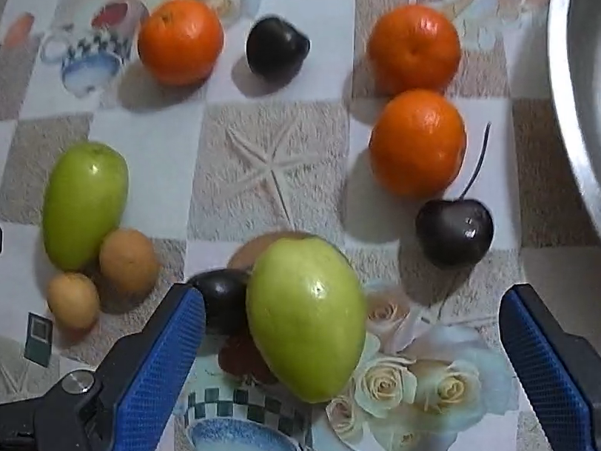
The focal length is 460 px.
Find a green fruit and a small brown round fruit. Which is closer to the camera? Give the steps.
Green fruit: at (307, 307), depth ≈ 12.9 cm
Small brown round fruit: at (130, 264), depth ≈ 15.6 cm
Comparison: 12.9 < 15.6
Closer: green fruit
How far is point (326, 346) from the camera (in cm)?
12.7
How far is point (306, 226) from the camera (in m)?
0.172
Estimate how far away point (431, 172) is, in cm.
14.4
